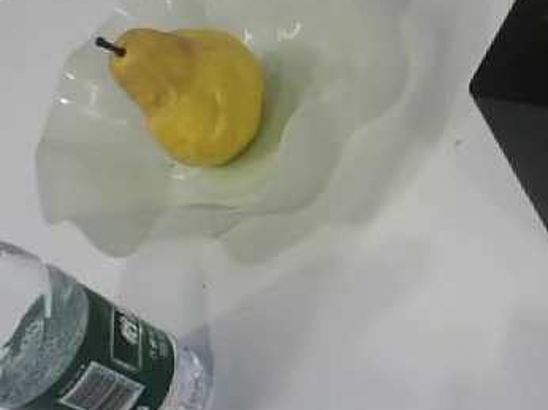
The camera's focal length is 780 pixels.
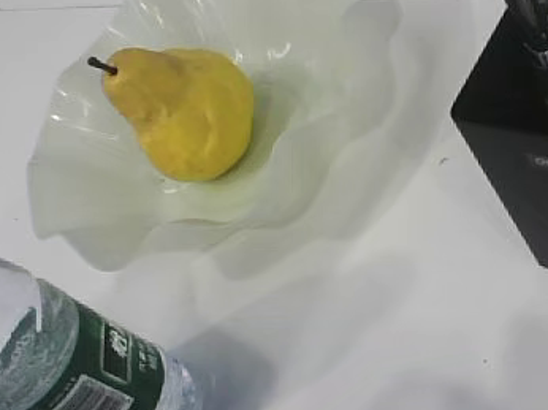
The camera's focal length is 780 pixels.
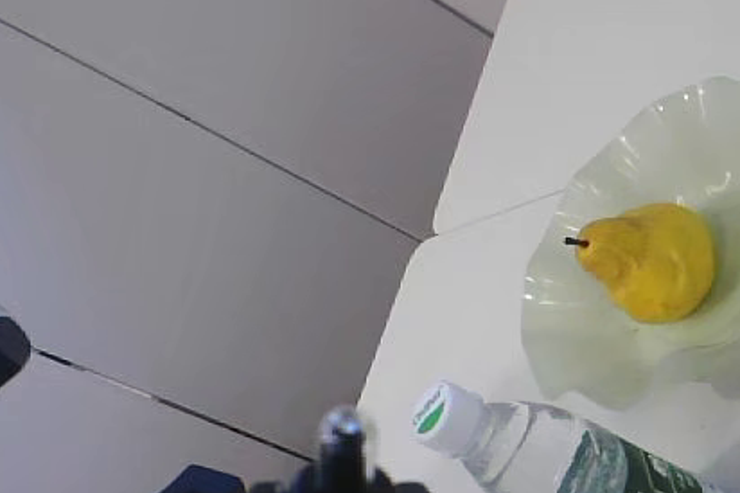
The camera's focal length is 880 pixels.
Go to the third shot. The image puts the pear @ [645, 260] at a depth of 20 inches.
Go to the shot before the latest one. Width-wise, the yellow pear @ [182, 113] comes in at 3 inches.
